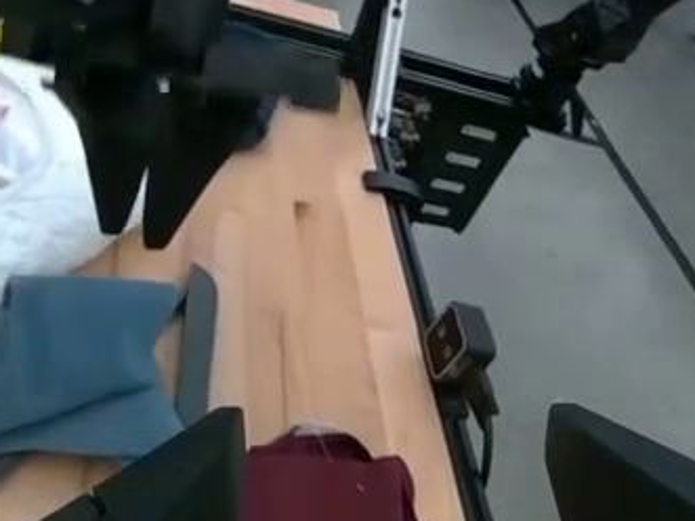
Of point (618, 261) and point (677, 215), the one sitting further away is point (677, 215).
Along the camera's viewing axis, point (269, 230) is 22.2 inches out.
The distance between the camera and point (423, 99) comes out to 34.2 inches.
The 3D distance between point (677, 215) and point (177, 276) comes to 119.8 inches.
